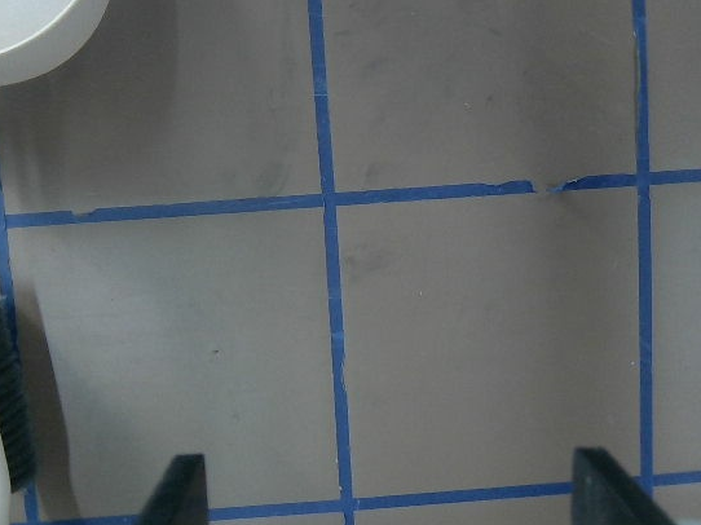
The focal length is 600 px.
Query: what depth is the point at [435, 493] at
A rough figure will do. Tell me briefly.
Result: Approximately 19 in.
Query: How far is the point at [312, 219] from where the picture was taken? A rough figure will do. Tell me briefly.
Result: It's roughly 18 in from the lens.
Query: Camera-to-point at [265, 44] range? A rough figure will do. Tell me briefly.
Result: Somewhere near 17 in.
